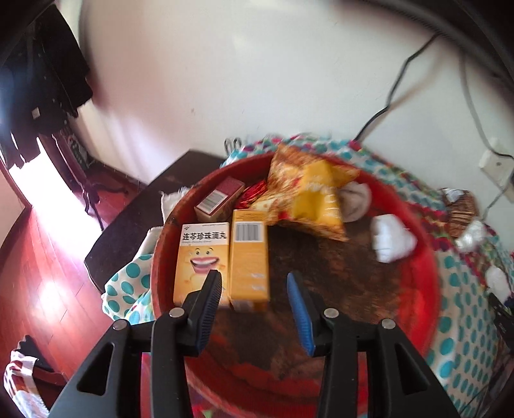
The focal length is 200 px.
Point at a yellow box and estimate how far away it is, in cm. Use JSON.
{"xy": [249, 292], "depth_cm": 14.2}
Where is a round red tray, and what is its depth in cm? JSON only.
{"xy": [200, 375], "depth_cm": 11.7}
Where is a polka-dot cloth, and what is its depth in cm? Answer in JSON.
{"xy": [127, 298], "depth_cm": 26.8}
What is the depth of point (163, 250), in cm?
17.7
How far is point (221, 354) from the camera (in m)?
0.152
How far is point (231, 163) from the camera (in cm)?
25.4
